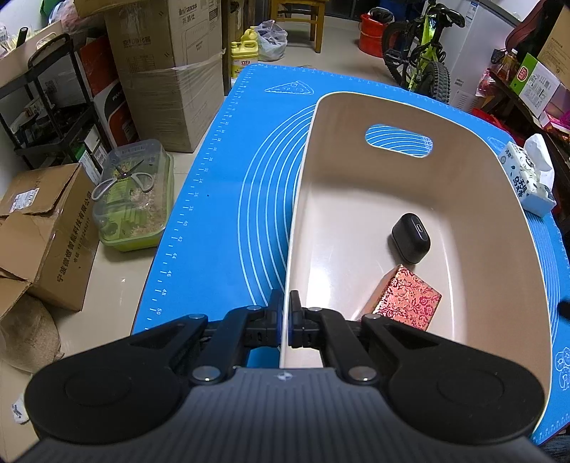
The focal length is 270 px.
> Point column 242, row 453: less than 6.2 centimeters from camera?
Yes
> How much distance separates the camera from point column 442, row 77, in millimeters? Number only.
540
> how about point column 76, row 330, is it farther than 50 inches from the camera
No
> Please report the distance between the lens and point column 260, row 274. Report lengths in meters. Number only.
0.253
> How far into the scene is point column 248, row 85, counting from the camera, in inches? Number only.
17.1
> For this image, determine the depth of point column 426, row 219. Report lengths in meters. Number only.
0.302
